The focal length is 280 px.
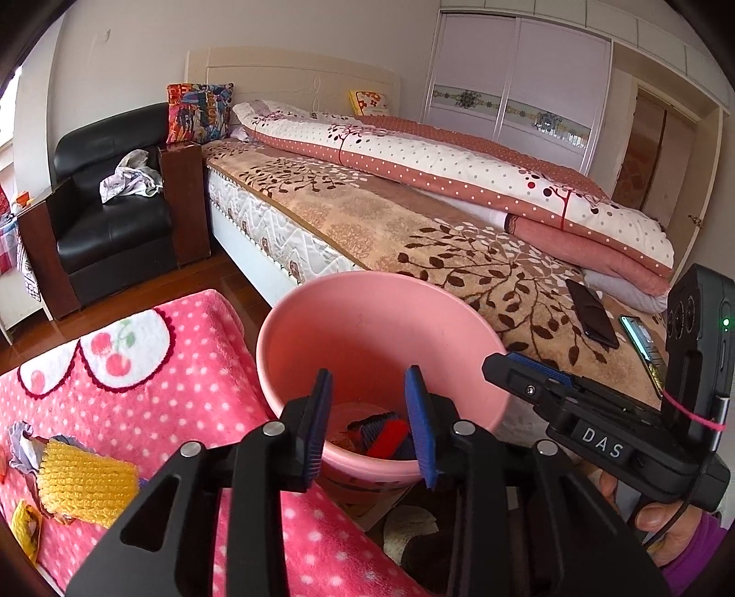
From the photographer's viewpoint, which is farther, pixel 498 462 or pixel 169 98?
pixel 169 98

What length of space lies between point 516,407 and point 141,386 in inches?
17.38

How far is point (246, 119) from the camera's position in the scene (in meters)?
1.07

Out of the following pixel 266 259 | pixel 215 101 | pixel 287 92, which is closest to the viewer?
pixel 266 259

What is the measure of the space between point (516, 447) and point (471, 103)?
2969 mm

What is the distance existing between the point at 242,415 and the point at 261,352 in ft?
0.17

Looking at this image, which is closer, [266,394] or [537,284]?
[266,394]

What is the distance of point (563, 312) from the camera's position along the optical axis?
340 millimetres

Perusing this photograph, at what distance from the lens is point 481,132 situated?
2.17 metres

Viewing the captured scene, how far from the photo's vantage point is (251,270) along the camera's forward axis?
2.976 feet

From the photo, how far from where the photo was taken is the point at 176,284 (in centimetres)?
100.7

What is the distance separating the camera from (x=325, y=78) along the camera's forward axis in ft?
5.01

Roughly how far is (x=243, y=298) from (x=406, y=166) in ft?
2.47

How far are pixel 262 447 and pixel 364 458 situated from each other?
0.10 m

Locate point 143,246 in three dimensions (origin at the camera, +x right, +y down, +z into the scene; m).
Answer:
(-0.935, -0.233, 0.883)

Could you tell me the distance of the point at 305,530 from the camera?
13.1cm

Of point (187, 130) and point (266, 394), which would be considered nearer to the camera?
point (266, 394)

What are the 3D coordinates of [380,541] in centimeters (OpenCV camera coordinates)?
(2.5, 50.6, 44.1)

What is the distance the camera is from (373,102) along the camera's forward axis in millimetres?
1776

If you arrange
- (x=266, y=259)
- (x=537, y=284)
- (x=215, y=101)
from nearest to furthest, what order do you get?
(x=537, y=284), (x=266, y=259), (x=215, y=101)

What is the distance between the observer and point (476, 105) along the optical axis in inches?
81.37

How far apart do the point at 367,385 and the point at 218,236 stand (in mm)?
1051

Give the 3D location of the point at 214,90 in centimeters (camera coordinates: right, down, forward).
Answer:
(-84.5, -116.4, 104.2)
